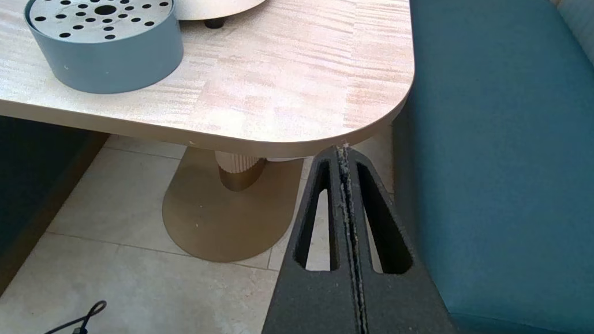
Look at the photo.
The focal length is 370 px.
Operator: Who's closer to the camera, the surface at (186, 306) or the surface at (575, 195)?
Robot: surface at (575, 195)
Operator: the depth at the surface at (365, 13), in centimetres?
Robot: 45.5
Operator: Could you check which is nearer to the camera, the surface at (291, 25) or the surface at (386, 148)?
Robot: surface at (291, 25)
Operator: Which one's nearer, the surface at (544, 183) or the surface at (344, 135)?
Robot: surface at (344, 135)
